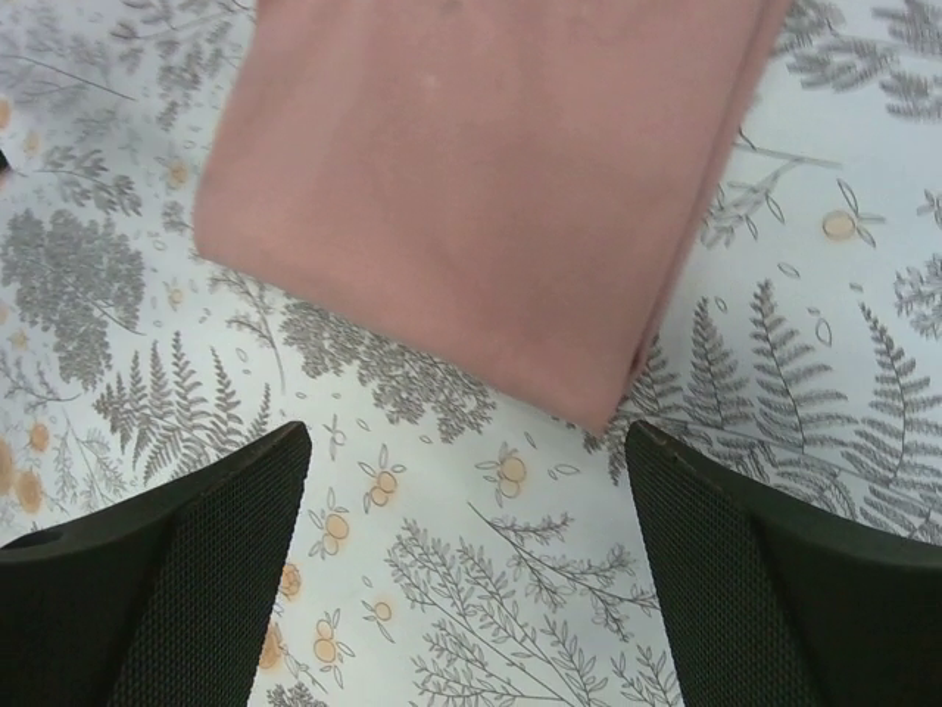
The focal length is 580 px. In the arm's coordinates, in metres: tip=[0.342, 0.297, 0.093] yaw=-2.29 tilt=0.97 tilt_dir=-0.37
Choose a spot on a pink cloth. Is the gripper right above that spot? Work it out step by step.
Pink cloth: pixel (479, 177)
Spot straight below the gripper: (559, 414)
Offset right in the image ≈ -0.033 m
Offset up in the image ≈ 0.094 m
Image right, in the arm's axes = (cos(yaw), sin(yaw)) = (cos(-2.29), sin(-2.29)) = (-0.659, -0.752)
Image up, in the arm's axes = (-sin(yaw), cos(yaw)) = (0.752, -0.659)
Move = offset right × image right + offset up × image up = -0.033 × (-0.659, -0.752) + 0.094 × (0.752, -0.659) = (0.092, -0.037) m
New position = tip + move = (0.342, 0.297) + (0.092, -0.037) = (0.434, 0.260) m
Distance to move = √(0.092² + (-0.037)²) = 0.099 m
Lined up (within 0.02 m)? 0.099 ≥ 0.02, so no
